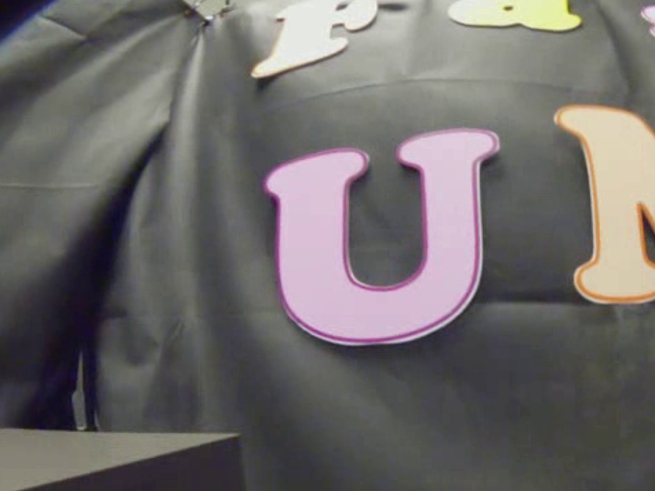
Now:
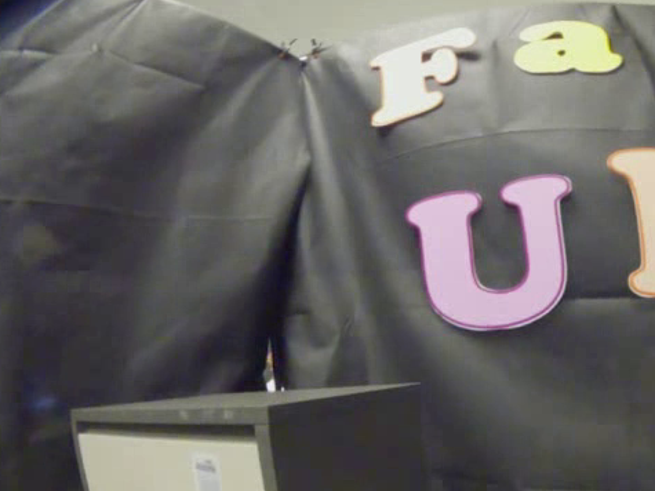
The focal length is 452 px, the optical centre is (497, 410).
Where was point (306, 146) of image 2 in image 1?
[169, 105]
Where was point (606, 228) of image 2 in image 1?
[543, 205]
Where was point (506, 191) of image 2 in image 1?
[406, 148]
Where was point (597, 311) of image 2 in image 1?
[523, 321]
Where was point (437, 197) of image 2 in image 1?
[311, 158]
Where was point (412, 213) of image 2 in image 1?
[274, 178]
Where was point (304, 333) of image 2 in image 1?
[118, 343]
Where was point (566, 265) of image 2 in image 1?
[481, 252]
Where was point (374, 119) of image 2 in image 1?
[256, 69]
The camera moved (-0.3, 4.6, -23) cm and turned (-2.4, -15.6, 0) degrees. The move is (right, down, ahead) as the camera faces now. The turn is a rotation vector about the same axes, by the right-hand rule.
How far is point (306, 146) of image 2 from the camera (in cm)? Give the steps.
Same point in image 1: (169, 105)
Lens distortion: too large to triangulate
Depth: about 73.7 cm
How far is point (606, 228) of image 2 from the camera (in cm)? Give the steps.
Same point in image 1: (543, 205)
Lens distortion: too large to triangulate
Depth: about 64.3 cm
